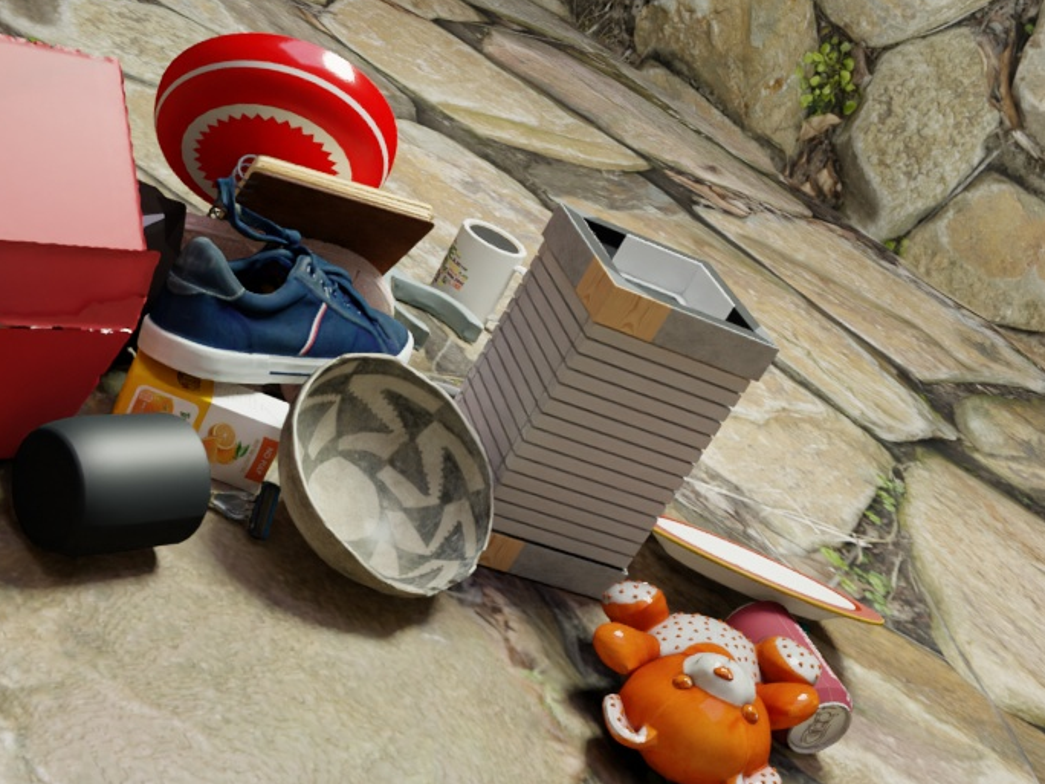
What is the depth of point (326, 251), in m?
1.16
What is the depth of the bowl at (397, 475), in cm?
99.0
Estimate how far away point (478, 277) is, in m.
1.45
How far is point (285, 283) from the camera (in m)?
1.01
